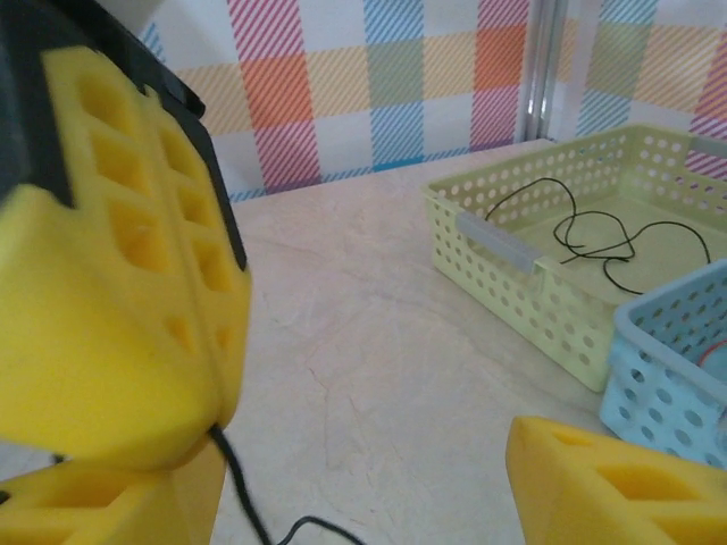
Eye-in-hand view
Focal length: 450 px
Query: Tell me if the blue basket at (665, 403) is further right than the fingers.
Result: yes
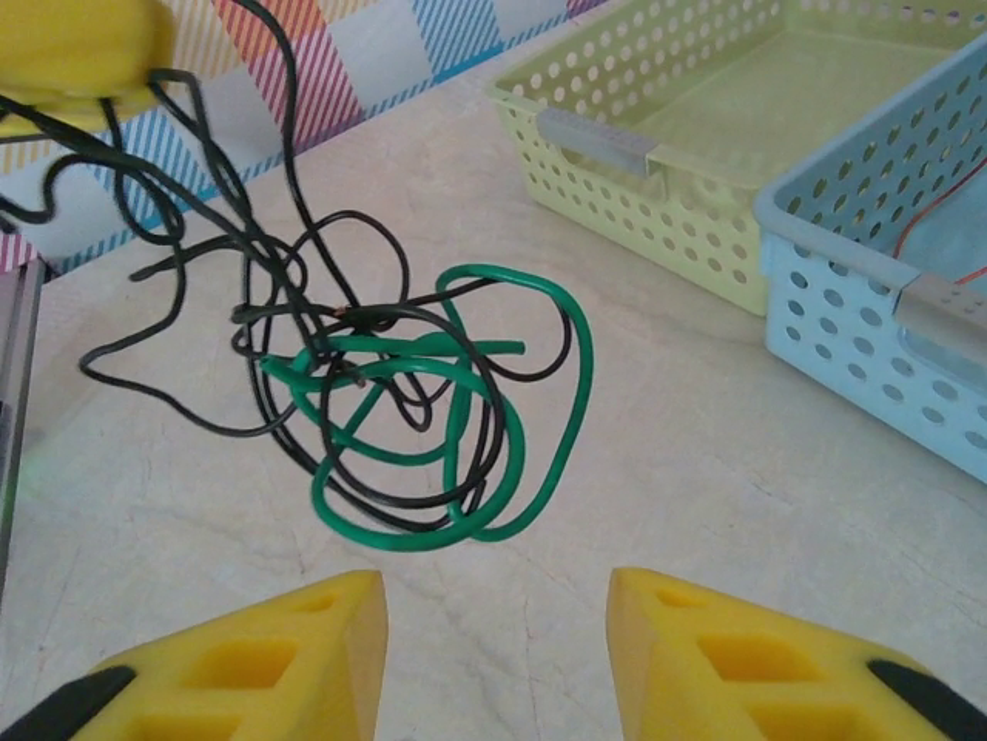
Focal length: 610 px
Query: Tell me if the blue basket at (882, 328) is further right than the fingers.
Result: yes
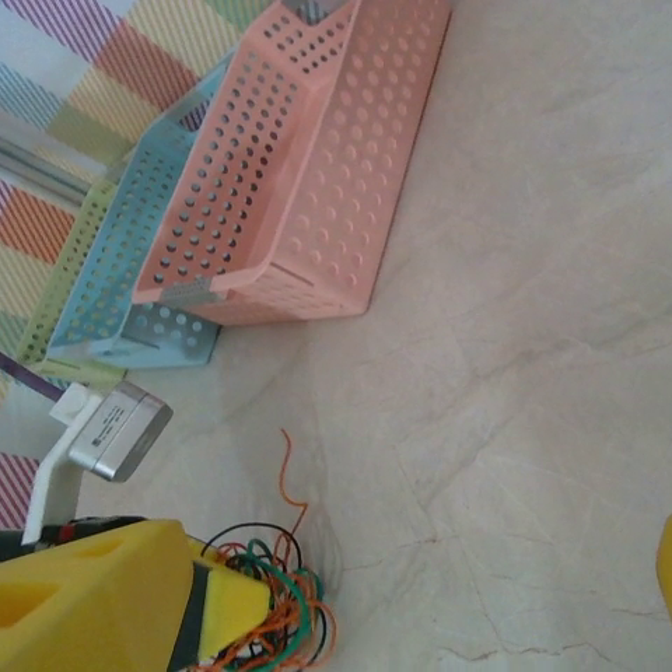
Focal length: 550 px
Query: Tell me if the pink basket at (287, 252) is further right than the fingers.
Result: no
